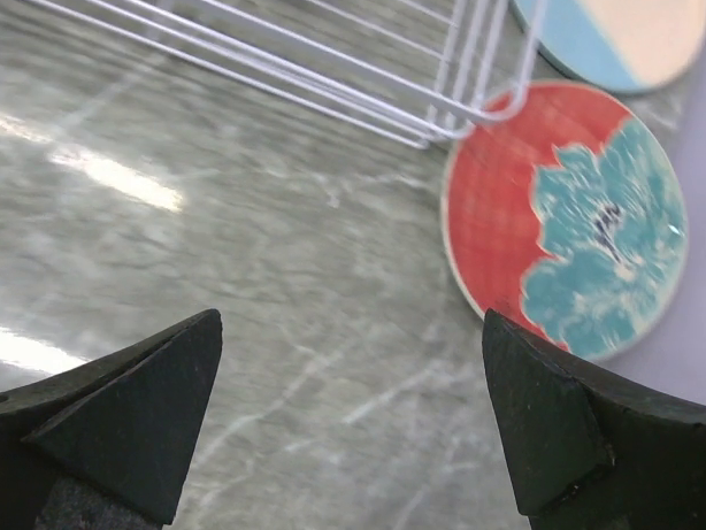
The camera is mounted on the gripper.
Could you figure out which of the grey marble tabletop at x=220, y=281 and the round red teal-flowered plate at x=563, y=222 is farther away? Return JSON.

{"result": "round red teal-flowered plate"}

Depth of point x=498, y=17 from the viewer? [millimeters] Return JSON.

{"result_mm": 370}

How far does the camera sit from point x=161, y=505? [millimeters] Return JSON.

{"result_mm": 108}

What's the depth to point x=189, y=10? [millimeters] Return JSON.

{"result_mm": 319}

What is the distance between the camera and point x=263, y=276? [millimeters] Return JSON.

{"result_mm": 315}

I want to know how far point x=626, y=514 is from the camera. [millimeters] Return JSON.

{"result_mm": 67}

